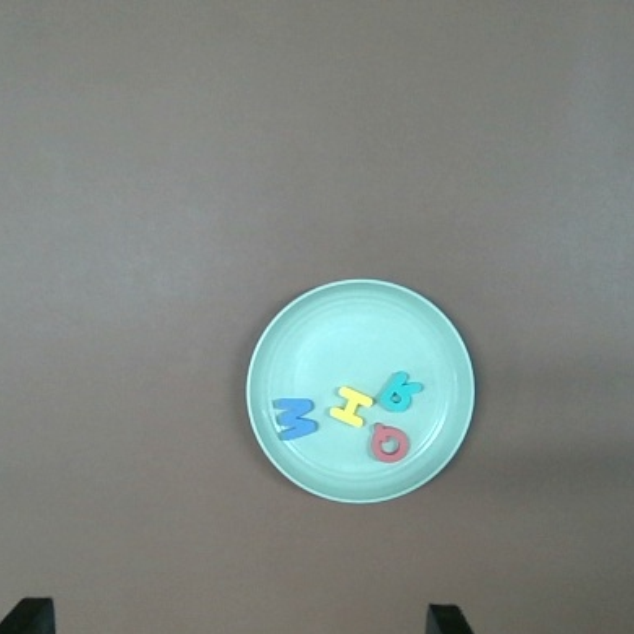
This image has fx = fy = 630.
Quick check: width of the mint green plate, in centimeters?
19.9
